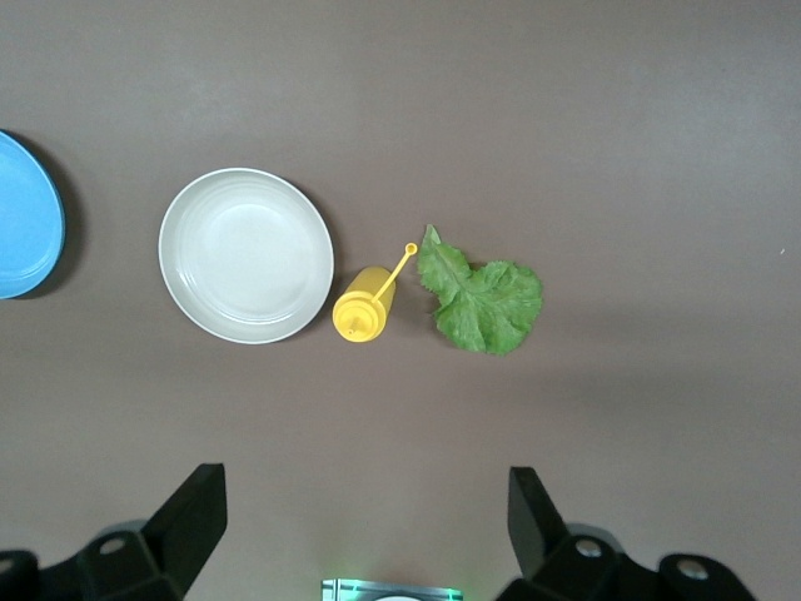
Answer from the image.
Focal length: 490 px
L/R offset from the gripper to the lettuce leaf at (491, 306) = 113 millimetres to the right.
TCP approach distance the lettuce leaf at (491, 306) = 385 millimetres.
